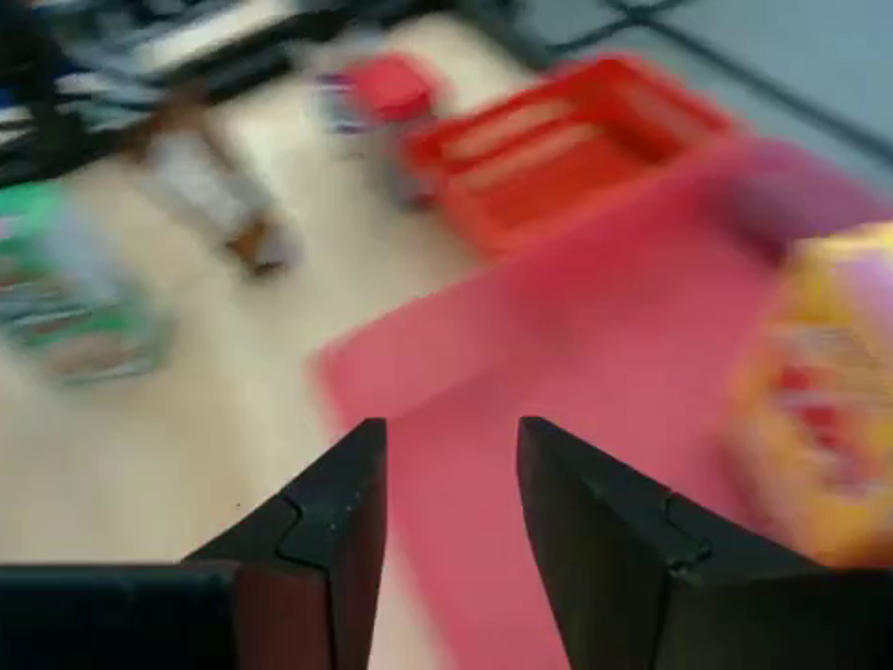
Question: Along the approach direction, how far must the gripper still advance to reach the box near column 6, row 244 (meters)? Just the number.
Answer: 0.187

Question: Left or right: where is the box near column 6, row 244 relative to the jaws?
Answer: left

